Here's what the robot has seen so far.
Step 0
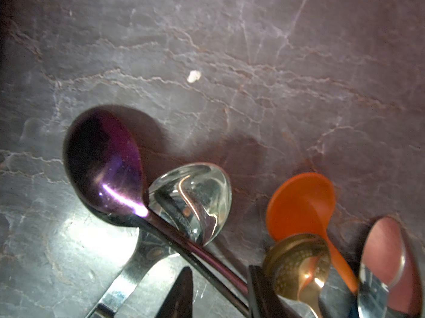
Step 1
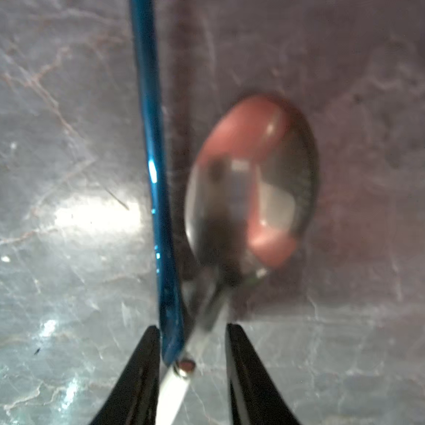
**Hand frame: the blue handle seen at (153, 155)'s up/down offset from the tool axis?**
0.066 metres up

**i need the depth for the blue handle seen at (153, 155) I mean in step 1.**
0.074 metres

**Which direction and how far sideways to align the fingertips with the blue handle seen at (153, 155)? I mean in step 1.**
0.012 metres left

